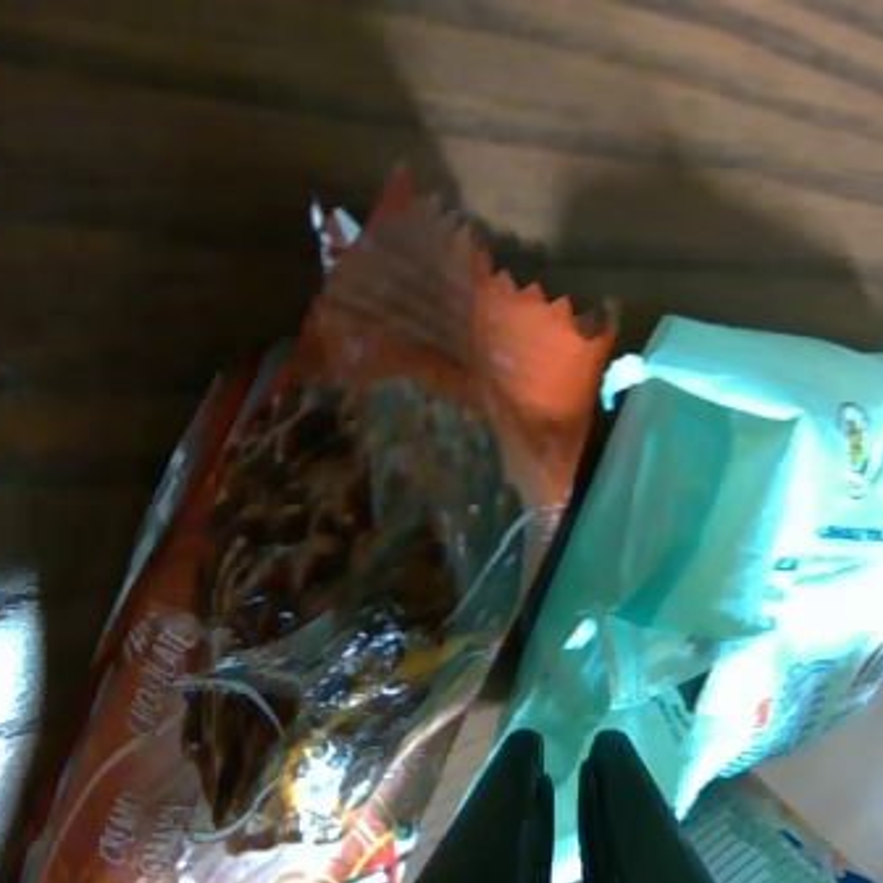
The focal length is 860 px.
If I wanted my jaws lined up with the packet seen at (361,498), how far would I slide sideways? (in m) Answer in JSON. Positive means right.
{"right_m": -0.016}

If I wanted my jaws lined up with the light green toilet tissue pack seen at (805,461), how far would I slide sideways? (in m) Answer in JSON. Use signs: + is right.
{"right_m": 0.031}

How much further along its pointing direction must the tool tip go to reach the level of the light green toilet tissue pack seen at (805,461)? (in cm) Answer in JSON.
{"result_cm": 2.5}

